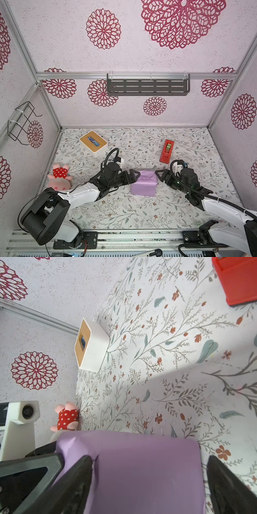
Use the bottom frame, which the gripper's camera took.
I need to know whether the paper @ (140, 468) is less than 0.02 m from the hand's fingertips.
no
